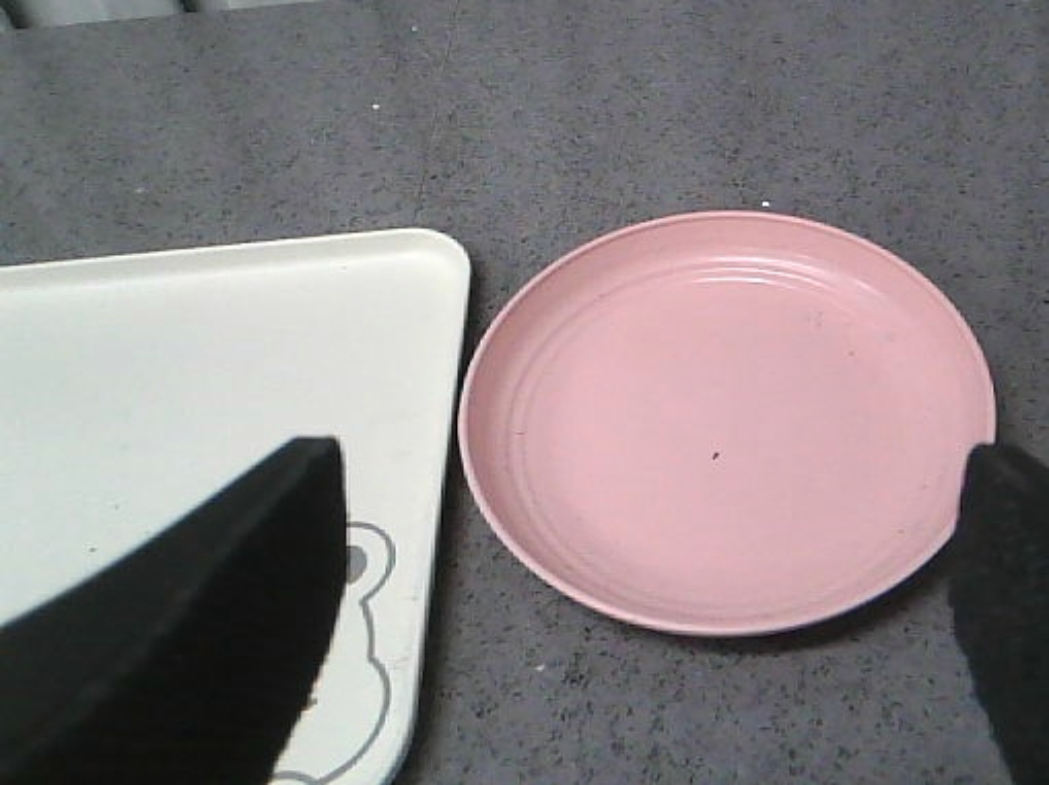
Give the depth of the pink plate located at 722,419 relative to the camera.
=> 40.5 cm
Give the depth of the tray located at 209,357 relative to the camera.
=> 45.3 cm
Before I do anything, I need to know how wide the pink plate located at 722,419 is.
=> 19.7 cm
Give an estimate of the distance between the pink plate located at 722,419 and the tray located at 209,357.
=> 23.0 cm
